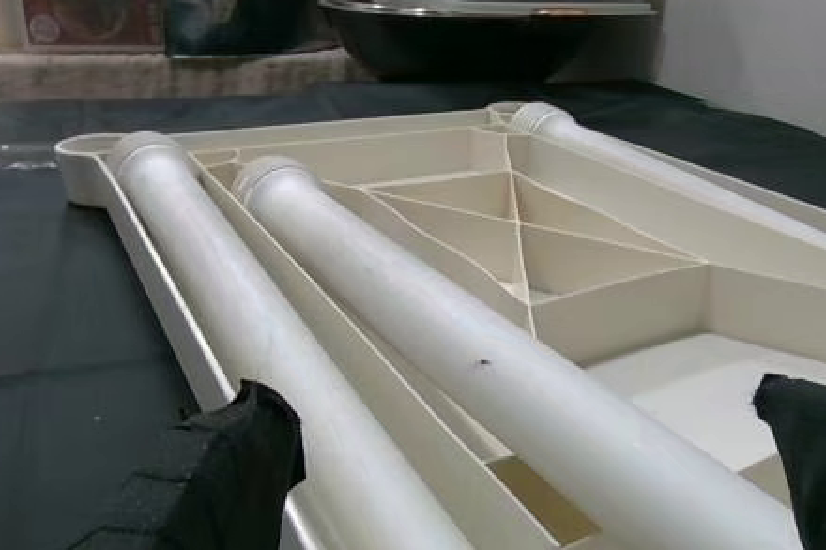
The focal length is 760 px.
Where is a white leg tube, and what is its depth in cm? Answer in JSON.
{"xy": [701, 524], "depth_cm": 17.3}
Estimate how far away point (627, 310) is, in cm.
33.9
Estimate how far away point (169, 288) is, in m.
0.304
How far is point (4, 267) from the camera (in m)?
0.398
